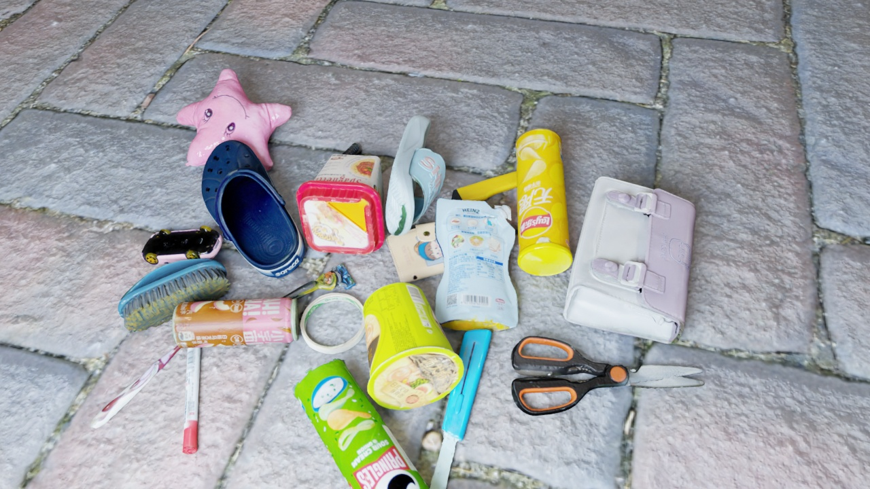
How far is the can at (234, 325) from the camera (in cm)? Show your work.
Opposite edges: (173, 326), (297, 319)
True size across the view ≈ 15.6 cm
Size in pixels = √((297 - 173)² + (326 - 319)²) = 124 px
Focal length ≈ 620 px
Depth = focal length × true size / size in pixels = 620 × 15.6 / 124 = 78.0 cm
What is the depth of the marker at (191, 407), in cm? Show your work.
Opposite edges: (193, 347), (190, 454)
True size across the view ≈ 13.0 cm
Size in pixels = √((193 - 190)² + (454 - 347)²) = 107 px
Depth = focal length × true size / size in pixels = 620 × 13.0 / 107 = 75.3 cm
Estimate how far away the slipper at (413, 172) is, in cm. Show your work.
Opposite edges: (428, 119), (390, 234)
True size across the view ≈ 17.8 cm
Size in pixels = √((428 - 390)² + (234 - 119)²) = 121 px
Depth = focal length × true size / size in pixels = 620 × 17.8 / 121 = 91.2 cm
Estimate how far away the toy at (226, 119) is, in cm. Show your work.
Opposite edges: (176, 116), (291, 116)
True size across the view ≈ 18.6 cm
Size in pixels = 291 - 176 = 115 px
Depth = focal length × true size / size in pixels = 620 × 18.6 / 115 = 100.3 cm
